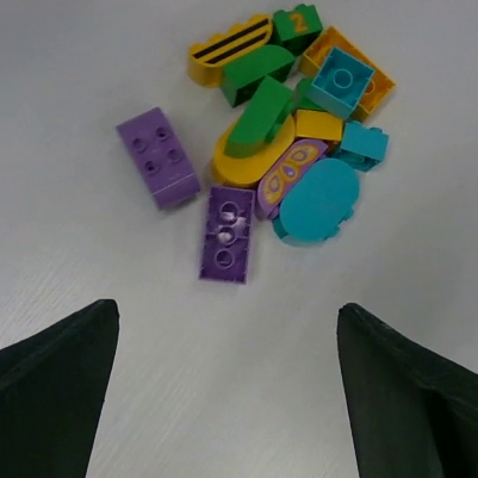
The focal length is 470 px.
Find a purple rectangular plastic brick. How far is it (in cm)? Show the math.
Pixel: (149, 138)
Edges: (137, 116), (183, 201)
Size in pixels = √((183 − 137)² + (201 − 116)²) = 97 px
Physical size ≈ 6.0 cm
Depth = focal length × physical size / size in pixels = 470 × 6.0 / 97 = 29.1 cm
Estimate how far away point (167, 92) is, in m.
0.331
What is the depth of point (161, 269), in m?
0.322
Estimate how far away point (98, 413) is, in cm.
13.2
